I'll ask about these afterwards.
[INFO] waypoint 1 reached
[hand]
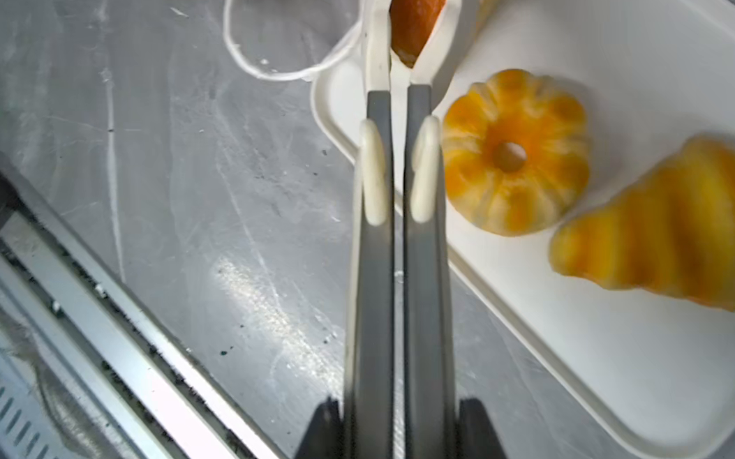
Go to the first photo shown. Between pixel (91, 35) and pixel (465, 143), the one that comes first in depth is pixel (465, 143).
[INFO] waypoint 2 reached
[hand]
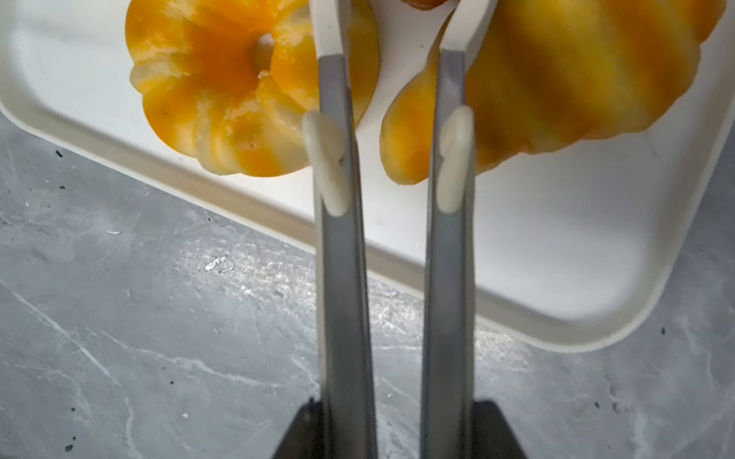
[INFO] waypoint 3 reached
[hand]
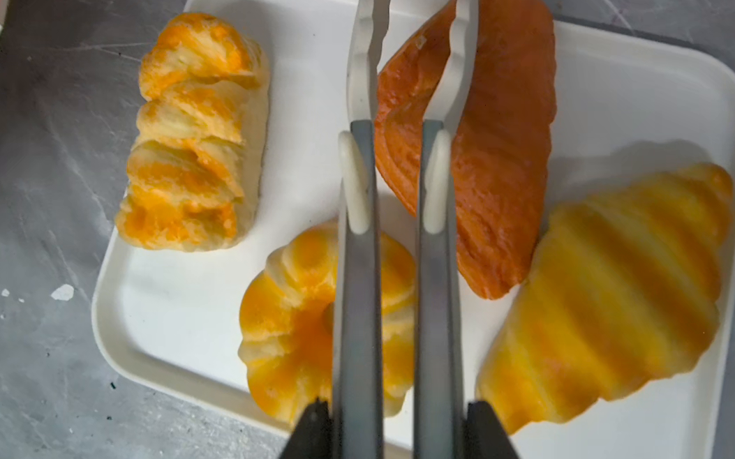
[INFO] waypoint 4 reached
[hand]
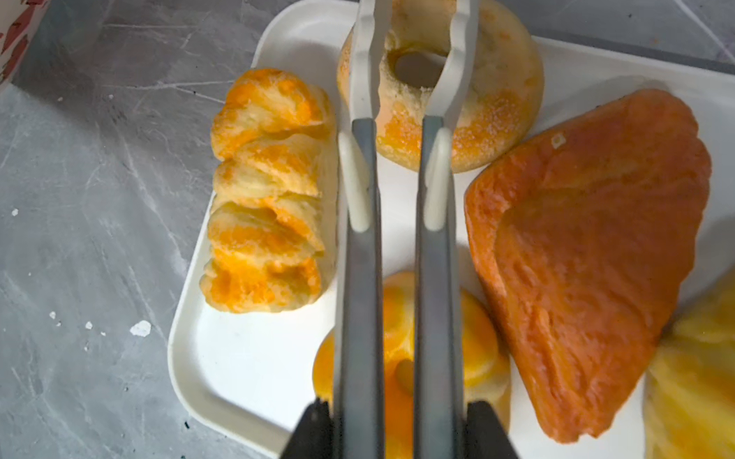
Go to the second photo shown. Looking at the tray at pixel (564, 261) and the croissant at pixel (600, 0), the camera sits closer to the croissant.
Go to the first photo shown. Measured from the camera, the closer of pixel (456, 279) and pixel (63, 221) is pixel (456, 279).
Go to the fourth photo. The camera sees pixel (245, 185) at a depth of 9 inches.
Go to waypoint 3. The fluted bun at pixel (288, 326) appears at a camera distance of 8 inches.
